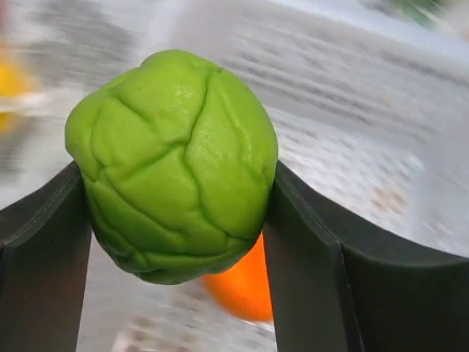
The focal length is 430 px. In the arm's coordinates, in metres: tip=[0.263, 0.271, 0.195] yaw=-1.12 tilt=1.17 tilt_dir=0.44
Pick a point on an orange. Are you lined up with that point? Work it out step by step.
Orange: at (239, 289)
Where the gripper would land if lowered vertically: (179, 168)
Gap right in the image ≈ 0.040 m
Gap up in the image ≈ -0.054 m
Image right, in the arm's axes = (cos(yaw), sin(yaw)) = (cos(-1.12), sin(-1.12)) = (0.436, -0.900)
Image up, in the arm's axes = (-sin(yaw), cos(yaw)) = (0.900, 0.436)
Move = gap right * image right + gap up * image up = 0.040 * (0.436, -0.900) + (-0.054) * (0.900, 0.436) = (-0.031, -0.060) m
New position = tip + move = (0.263, 0.271) + (-0.031, -0.060) = (0.232, 0.211) m
Distance to move = sqrt((-0.031)^2 + (-0.060)^2) = 0.068 m
Lined up (within 0.02 m)? 0.068 >= 0.02, so no
